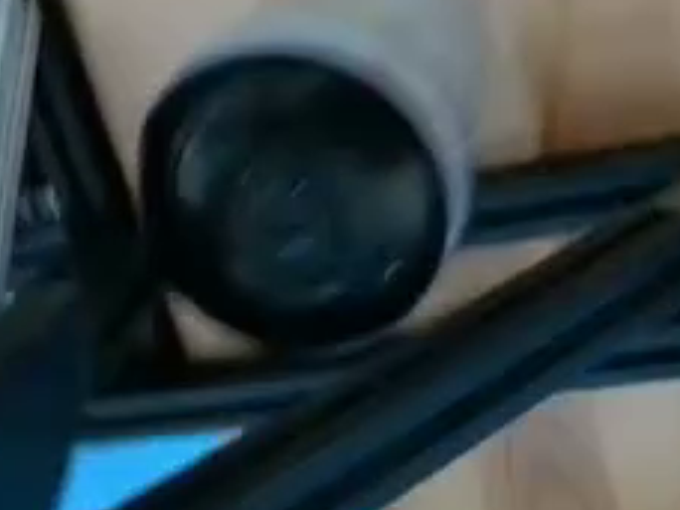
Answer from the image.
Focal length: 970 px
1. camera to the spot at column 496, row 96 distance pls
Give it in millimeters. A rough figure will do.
309 millimeters
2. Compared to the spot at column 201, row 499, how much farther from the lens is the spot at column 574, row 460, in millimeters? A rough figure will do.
174 millimeters
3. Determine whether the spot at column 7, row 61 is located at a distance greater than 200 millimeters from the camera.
yes
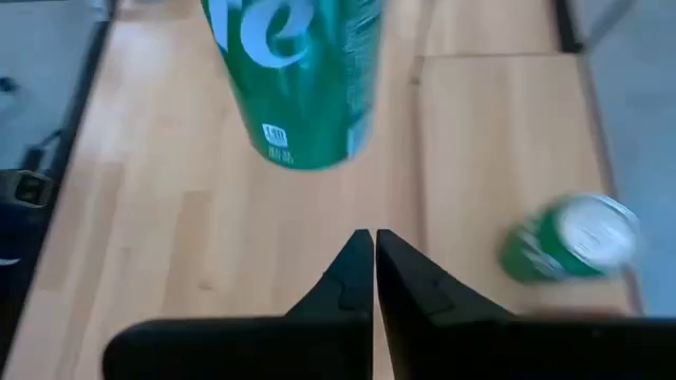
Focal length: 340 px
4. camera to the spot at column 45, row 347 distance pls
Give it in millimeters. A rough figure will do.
428 millimeters
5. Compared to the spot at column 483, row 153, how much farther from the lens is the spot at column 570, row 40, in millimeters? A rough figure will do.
76 millimeters
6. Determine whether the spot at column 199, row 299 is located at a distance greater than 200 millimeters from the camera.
yes
